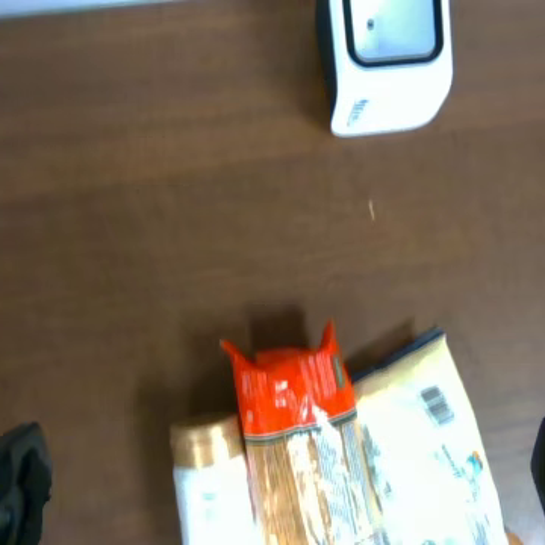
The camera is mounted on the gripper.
which direction should the gripper slide sideways so it gets closer to the red-topped packet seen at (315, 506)? Format: JSON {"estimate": "right"}
Does the white Pantene pouch lie within 0.12 m of the gripper's fingertips in a direct line? Format: JSON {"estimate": false}
To be placed on the red-topped packet, does the white Pantene pouch have to go down or up in the frame? Format: JSON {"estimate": "down"}
